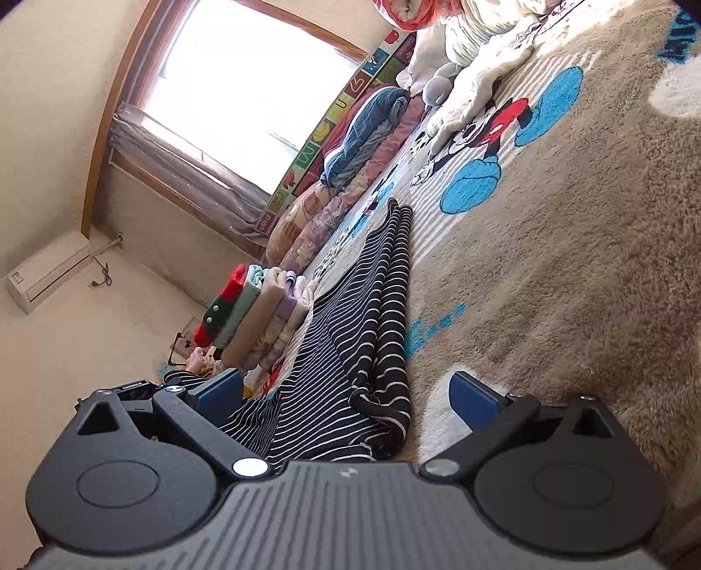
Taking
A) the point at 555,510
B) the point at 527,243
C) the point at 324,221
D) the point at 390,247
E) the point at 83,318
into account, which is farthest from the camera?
the point at 83,318

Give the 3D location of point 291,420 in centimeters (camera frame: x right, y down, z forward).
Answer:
(-6.6, 15.2, 34.2)

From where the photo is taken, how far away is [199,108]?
176.5 cm

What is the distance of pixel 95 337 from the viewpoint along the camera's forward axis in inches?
69.06

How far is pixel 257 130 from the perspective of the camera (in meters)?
1.825

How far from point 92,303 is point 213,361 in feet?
6.361

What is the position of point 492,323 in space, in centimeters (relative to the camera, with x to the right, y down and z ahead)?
(7.4, 2.0, 16.0)

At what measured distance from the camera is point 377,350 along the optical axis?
23.5cm

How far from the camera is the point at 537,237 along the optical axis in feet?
0.522

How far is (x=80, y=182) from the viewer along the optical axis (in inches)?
72.41

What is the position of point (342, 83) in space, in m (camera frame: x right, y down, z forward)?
(-0.043, -1.161, 1.624)

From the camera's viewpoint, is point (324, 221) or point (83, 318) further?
point (83, 318)

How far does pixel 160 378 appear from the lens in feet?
6.237

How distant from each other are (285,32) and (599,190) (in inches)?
79.86

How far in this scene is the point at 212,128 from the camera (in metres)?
1.825

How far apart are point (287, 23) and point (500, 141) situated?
1.857 meters

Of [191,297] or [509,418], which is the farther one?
[191,297]

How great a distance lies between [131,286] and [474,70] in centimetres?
270.8

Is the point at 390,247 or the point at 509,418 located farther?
the point at 390,247

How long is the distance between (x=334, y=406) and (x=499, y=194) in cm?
21.7

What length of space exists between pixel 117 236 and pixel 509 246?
310.7cm

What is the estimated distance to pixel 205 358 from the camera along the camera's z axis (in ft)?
2.536

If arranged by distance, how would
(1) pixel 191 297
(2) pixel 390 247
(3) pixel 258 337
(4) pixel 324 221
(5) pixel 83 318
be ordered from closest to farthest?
(2) pixel 390 247
(3) pixel 258 337
(4) pixel 324 221
(5) pixel 83 318
(1) pixel 191 297
